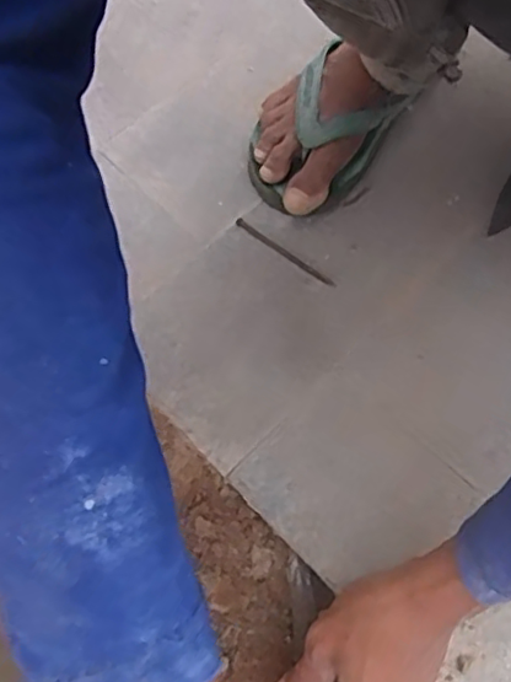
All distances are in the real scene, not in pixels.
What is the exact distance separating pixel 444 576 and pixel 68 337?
0.241m

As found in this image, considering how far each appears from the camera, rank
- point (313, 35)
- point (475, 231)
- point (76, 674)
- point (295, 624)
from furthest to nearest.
point (313, 35) > point (475, 231) > point (295, 624) > point (76, 674)

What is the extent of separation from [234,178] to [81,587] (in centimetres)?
45.6

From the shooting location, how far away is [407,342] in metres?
0.514

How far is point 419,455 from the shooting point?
0.477 meters

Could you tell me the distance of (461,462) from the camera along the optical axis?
0.472 meters

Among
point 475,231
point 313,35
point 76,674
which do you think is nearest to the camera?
point 76,674

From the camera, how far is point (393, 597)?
0.367m

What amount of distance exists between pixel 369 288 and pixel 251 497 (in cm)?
18.5

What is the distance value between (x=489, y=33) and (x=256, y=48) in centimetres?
29.5

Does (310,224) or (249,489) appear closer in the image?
(249,489)

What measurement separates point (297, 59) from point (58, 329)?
535mm

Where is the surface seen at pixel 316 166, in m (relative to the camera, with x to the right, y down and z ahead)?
(0.050, -0.142, 0.558)

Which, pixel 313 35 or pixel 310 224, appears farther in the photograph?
pixel 313 35

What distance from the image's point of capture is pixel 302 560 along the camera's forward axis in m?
0.469

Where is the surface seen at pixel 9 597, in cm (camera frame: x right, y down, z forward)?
(-7.0, 7.4, 20.8)

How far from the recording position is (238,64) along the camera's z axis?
2.168 feet

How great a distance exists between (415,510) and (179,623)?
29.3 centimetres

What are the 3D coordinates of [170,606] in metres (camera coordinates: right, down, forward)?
(-0.024, 0.076, 0.203)

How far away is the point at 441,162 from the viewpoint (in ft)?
1.887

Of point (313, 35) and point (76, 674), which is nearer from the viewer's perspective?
point (76, 674)

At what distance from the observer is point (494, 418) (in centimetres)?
48.0

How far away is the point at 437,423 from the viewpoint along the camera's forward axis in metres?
0.483
